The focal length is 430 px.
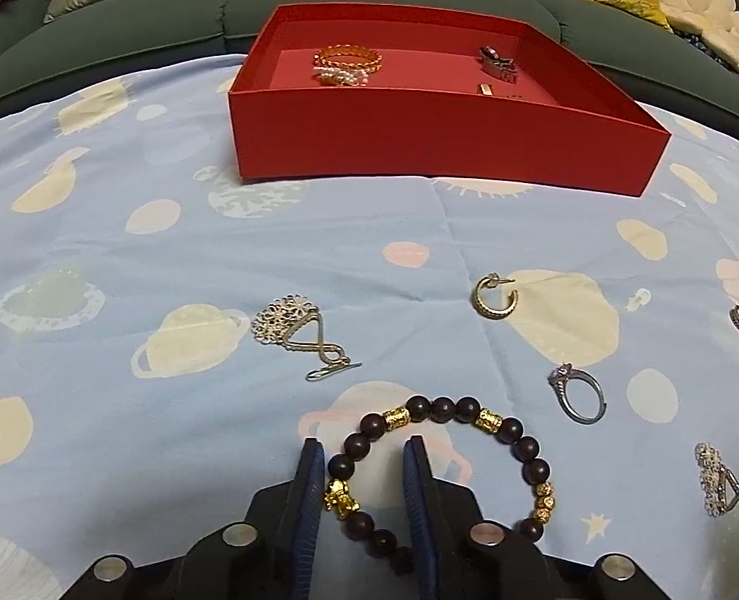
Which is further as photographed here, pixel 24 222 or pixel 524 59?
pixel 524 59

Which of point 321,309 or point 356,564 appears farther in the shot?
point 321,309

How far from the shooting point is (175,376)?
136mm

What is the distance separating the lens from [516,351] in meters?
0.149

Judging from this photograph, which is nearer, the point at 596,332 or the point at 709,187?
the point at 596,332

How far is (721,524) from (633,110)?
0.237m

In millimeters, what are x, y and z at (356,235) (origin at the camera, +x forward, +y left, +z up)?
(185, 6, 28)

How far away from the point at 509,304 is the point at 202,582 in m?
0.142

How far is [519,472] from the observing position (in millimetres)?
120

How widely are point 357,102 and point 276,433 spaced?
143 millimetres

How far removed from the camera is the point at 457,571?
0.215 ft

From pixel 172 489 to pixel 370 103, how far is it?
0.172 metres

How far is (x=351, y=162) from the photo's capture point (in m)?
0.207

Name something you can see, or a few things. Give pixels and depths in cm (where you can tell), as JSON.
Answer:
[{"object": "dark bead bracelet", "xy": [505, 428]}, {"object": "blue planet cloth", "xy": [100, 212], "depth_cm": 19.5}, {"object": "red box", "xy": [435, 135], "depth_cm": 19.7}, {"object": "gold bracelet", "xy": [348, 59]}]

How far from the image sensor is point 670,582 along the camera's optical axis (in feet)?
0.302

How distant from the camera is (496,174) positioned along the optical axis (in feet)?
0.708

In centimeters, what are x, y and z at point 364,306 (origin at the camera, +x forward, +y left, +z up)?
(15.9, 0.2, -0.3)

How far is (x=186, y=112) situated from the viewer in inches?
10.67
